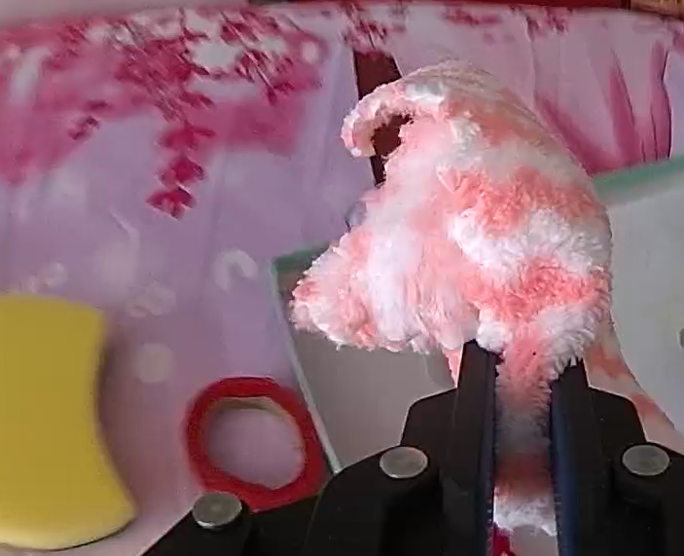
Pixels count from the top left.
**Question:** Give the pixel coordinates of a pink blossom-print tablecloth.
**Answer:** (58, 129)

